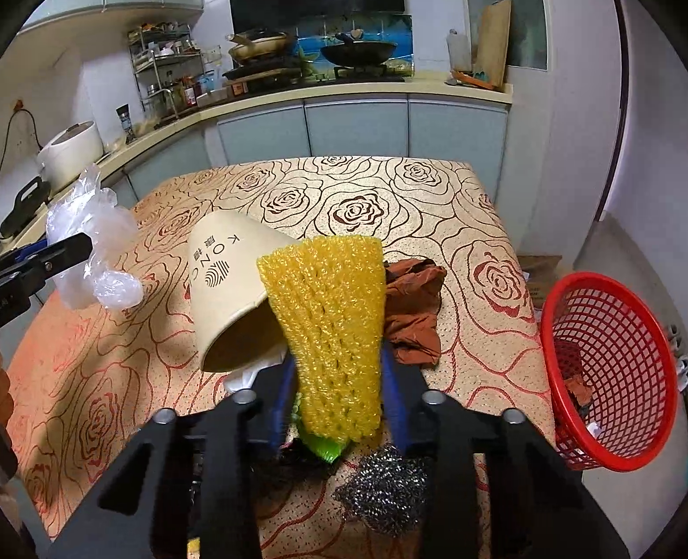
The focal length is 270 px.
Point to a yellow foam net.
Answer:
[333,330]

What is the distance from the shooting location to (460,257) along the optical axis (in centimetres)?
22.7

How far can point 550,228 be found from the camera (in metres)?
0.737

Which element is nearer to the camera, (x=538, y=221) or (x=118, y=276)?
(x=118, y=276)

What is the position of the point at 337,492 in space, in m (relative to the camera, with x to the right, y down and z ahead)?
(-0.002, 0.090, 0.088)

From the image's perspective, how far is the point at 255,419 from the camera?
7.0 centimetres

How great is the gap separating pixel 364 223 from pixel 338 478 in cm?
23.0

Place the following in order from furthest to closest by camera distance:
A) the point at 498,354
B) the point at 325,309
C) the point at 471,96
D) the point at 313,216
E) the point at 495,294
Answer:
the point at 471,96 → the point at 313,216 → the point at 495,294 → the point at 498,354 → the point at 325,309

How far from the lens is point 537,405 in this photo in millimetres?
124

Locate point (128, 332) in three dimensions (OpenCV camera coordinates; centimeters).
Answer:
(-20.4, 5.0, 19.5)

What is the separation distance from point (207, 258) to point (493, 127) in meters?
1.039

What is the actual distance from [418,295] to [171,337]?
0.639 ft

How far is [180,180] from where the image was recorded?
1.570 ft

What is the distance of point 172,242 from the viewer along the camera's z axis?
29.7 centimetres

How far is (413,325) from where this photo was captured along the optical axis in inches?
6.14

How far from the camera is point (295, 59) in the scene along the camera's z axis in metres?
0.949

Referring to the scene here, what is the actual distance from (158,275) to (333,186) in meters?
0.248

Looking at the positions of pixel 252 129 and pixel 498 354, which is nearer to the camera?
pixel 498 354
